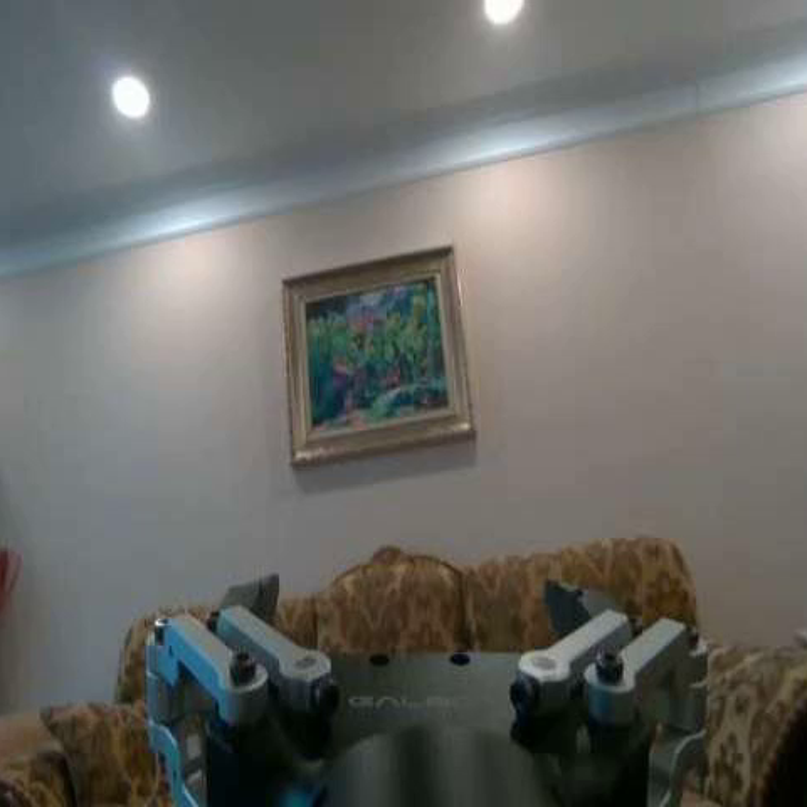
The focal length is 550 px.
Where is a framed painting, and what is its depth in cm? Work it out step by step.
Location: (380, 355)
Edges: (286, 367), (465, 345)
Size in pixels = √((465 − 286)² + (367 − 345)²) = 180 px
True size ≈ 78.2 cm
Distance from the camera = focal length × true size / size in pixels = 550 × 78.2 / 180 = 238.9 cm
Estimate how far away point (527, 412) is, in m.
2.26
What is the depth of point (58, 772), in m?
1.46
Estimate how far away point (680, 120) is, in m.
2.46
